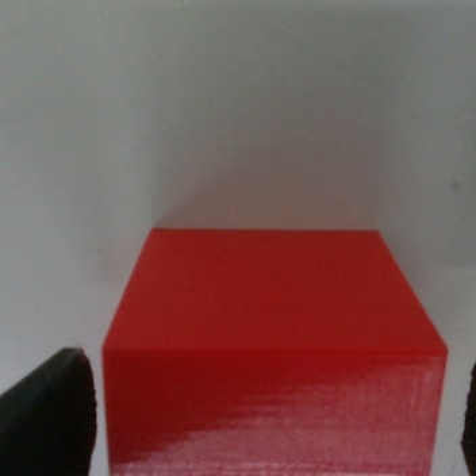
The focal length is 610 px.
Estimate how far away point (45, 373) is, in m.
0.103
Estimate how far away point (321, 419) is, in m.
0.099
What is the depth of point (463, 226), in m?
0.141
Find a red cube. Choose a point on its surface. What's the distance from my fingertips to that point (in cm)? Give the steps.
Where the fingertips would meet: pixel (282, 394), depth ≈ 11.9 cm
Red cube: pixel (275, 344), depth ≈ 9.7 cm
Ahead = object depth - fingertip depth = 9.7 - 11.9 = -2.2 cm
Right of the fingertips ≈ -0.2 cm
Down from the fingertips ≈ -1.4 cm
Distance = √(ahead² + right² + down²) = √((-2.2)² + (-0.2)² + (-1.4)²) = 2.6 cm
